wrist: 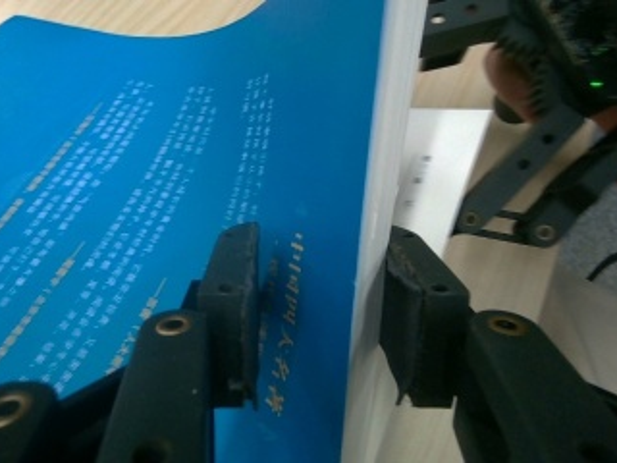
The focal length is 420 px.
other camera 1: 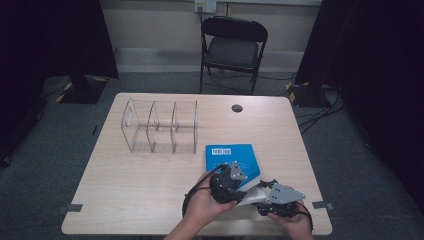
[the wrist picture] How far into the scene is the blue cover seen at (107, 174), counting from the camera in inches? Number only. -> 8.4
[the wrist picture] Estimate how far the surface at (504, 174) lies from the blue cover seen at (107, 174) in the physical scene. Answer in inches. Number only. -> 7.4
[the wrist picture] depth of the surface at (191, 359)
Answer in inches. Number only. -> 2.3
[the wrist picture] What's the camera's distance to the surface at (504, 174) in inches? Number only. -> 6.4
